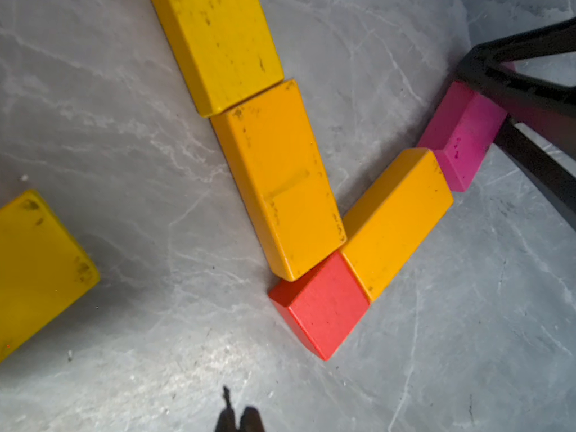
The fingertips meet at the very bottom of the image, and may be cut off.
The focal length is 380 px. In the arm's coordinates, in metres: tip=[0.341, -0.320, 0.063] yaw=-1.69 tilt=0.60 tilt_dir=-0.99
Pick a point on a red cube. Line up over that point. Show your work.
Red cube: pixel (323, 303)
Going straight down, the gripper lands at: (183, 354)
Offset right in the image: about 0.051 m
Offset up in the image: about 0.014 m
Image right, in the arm's axes = (cos(yaw), sin(yaw)) = (cos(-1.69), sin(-1.69)) = (-0.119, -0.993)
Image up, in the arm's axes = (-sin(yaw), cos(yaw)) = (0.993, -0.119)
Move = offset right * image right + offset up * image up = 0.051 * (-0.119, -0.993) + 0.014 * (0.993, -0.119) = (0.008, -0.052) m
New position = tip + move = (0.341, -0.320) + (0.008, -0.052) = (0.349, -0.372) m
Distance to move = sqrt(0.008^2 + (-0.052)^2) = 0.053 m
Lined up to begin with (within 0.02 m)? 0.053 >= 0.02, so no
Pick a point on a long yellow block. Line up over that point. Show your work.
Long yellow block: pixel (262, 132)
Going straight down, the gripper lands at: (183, 354)
Offset right in the image: about 0.022 m
Offset up in the image: about 0.073 m
Image right, in the arm's axes = (cos(yaw), sin(yaw)) = (cos(-1.69), sin(-1.69)) = (-0.119, -0.993)
Image up, in the arm's axes = (-sin(yaw), cos(yaw)) = (0.993, -0.119)
Move = offset right * image right + offset up * image up = 0.022 * (-0.119, -0.993) + 0.073 * (0.993, -0.119) = (0.070, -0.031) m
New position = tip + move = (0.341, -0.320) + (0.070, -0.031) = (0.411, -0.351) m
Distance to move = sqrt(0.070^2 + (-0.031)^2) = 0.077 m
Lined up to begin with (within 0.02 m)? 0.077 >= 0.02, so no
